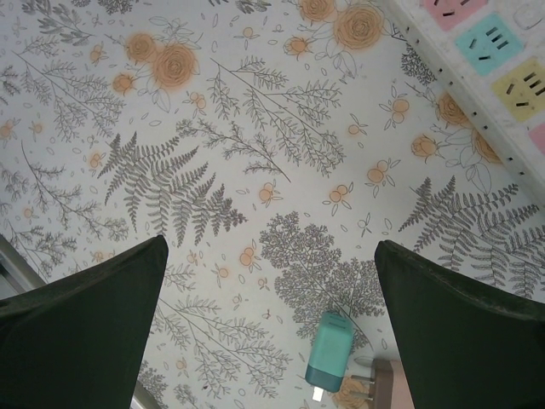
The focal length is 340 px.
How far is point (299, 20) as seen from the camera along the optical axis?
296 mm

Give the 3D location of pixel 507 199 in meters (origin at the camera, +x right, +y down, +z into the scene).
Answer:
(0.182, -0.003, 0.259)

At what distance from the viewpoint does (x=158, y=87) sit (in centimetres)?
32.2

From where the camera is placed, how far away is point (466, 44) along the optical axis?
240 millimetres

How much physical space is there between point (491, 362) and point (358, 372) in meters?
0.235

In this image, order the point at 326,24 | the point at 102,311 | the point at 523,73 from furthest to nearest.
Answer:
the point at 326,24 > the point at 523,73 > the point at 102,311

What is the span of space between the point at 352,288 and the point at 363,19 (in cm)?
22.9

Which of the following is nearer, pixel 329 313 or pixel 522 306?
pixel 522 306

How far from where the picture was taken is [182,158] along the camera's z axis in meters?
0.315

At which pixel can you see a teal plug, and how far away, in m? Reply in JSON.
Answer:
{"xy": [329, 356], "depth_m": 0.242}

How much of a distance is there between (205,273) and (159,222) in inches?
2.61

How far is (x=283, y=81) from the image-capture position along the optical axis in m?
0.297

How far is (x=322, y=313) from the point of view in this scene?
11.18 inches

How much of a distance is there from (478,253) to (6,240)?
45.7cm

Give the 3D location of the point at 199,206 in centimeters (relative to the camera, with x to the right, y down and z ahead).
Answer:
(-6.9, 0.3, 31.0)

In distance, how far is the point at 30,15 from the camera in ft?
1.168

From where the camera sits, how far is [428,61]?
0.860ft
